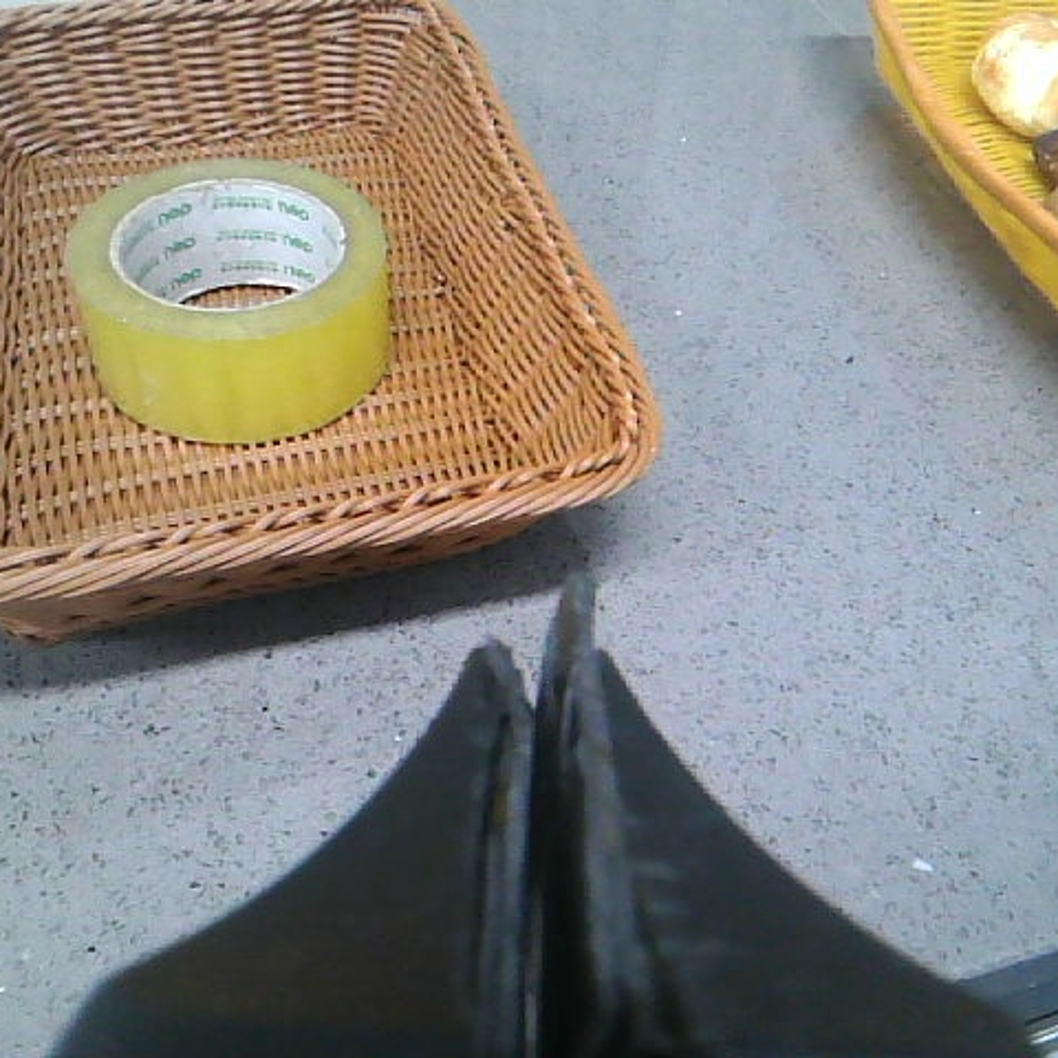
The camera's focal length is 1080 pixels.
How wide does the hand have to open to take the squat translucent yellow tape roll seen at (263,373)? 10.2 centimetres
